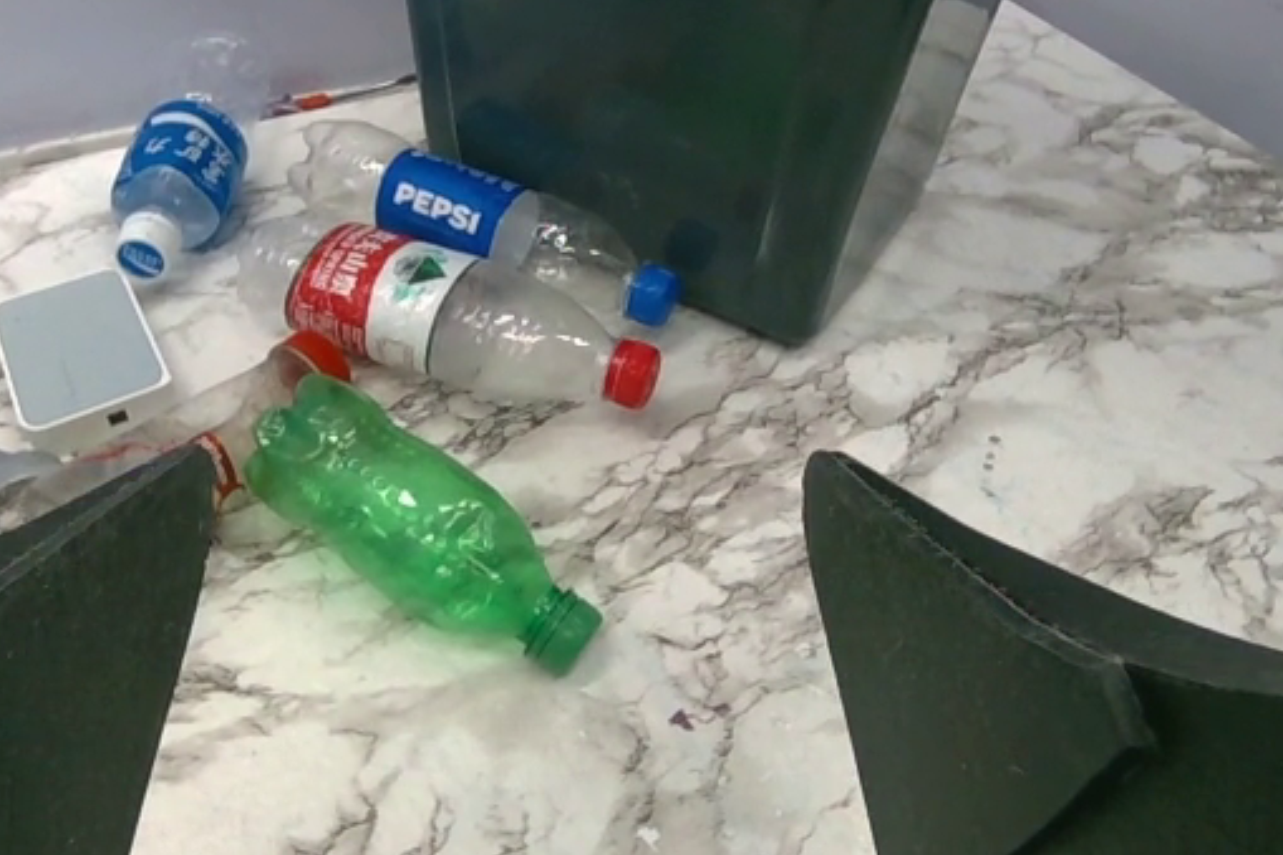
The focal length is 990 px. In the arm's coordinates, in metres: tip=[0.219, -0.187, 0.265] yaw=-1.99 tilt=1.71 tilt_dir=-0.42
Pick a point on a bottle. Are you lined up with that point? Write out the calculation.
Bottle: at (429, 535)
Spot straight below the gripper: below the image
Error right in the image ≈ -0.035 m
Error up in the image ≈ 0.134 m
Image right, in the arm's axes = (cos(yaw), sin(yaw)) = (cos(-1.99), sin(-1.99)) = (-0.407, -0.913)
Image up, in the arm's axes = (-sin(yaw), cos(yaw)) = (0.913, -0.407)
Move = error right * image right + error up * image up = -0.035 * (-0.407, -0.913) + 0.134 * (0.913, -0.407) = (0.137, -0.023) m
Target = tip + move = (0.219, -0.187) + (0.137, -0.023) = (0.356, -0.210) m
Distance to move = sqrt(0.137^2 + (-0.023)^2) = 0.139 m
Lined up (within 0.02 m)? 0.139 >= 0.02, so no
